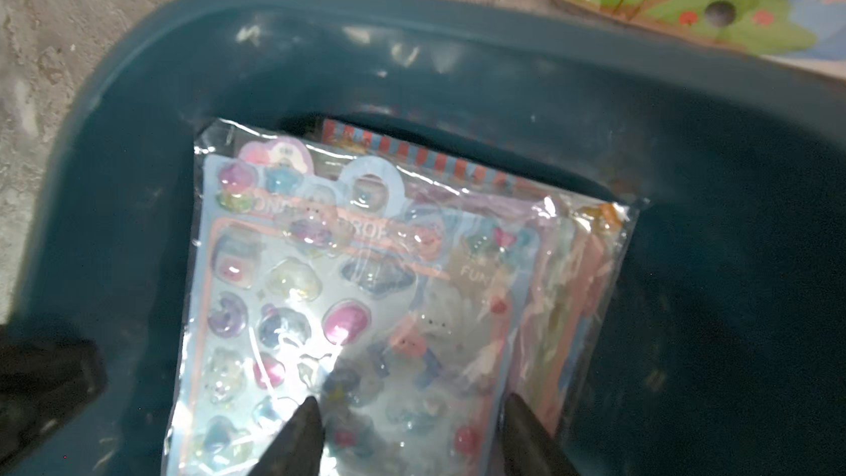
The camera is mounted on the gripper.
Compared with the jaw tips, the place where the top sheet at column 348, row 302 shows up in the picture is higher.
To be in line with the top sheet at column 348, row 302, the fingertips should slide 19 mm left.
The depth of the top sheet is 90 mm.
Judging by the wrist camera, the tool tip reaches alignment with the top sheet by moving up.
